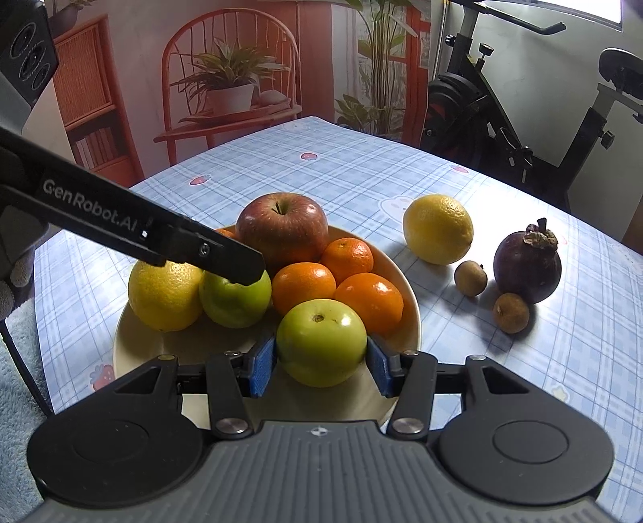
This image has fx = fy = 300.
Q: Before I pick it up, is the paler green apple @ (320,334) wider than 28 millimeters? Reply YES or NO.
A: YES
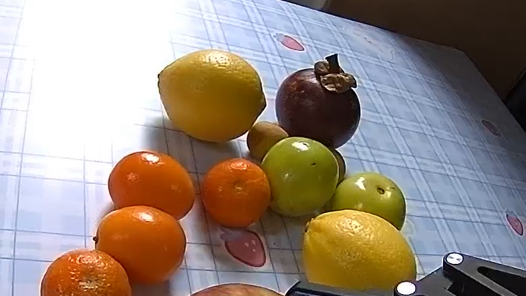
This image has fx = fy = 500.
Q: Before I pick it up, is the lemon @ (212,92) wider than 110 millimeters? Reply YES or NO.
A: NO
